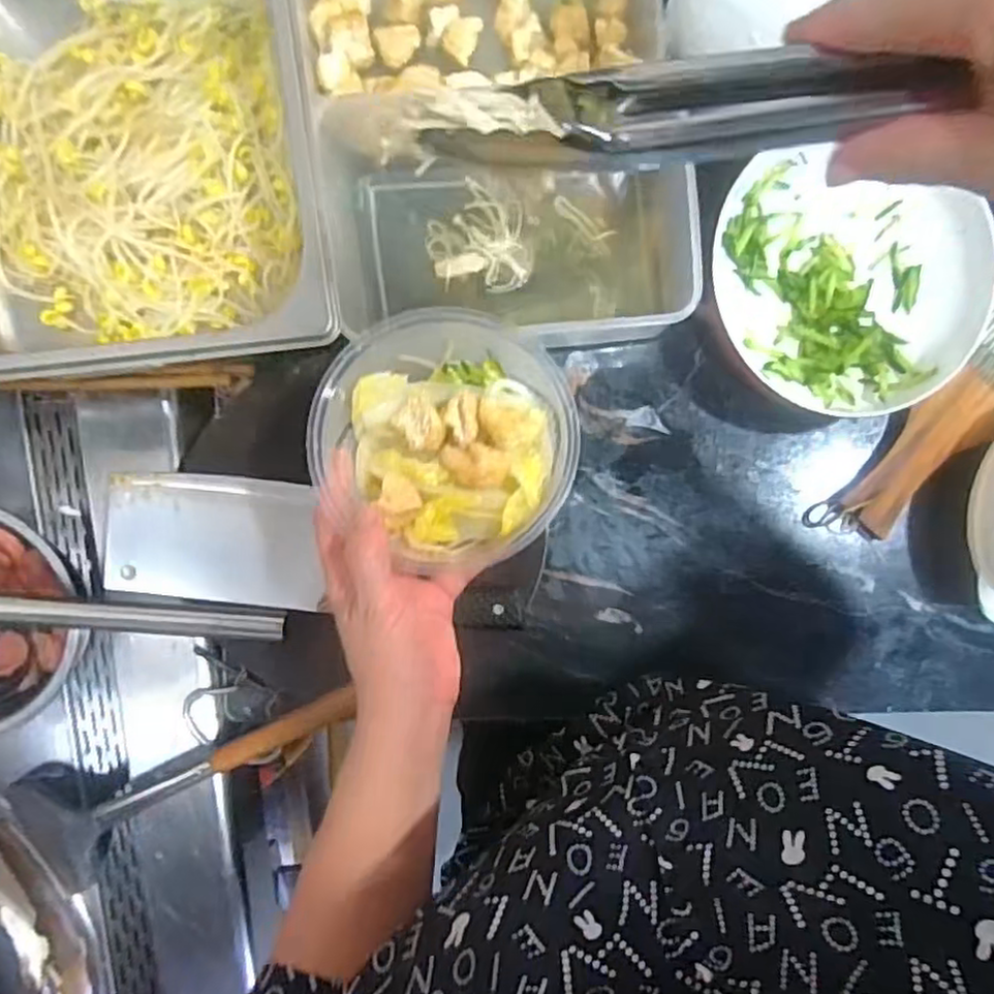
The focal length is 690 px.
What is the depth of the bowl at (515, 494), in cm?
39.3
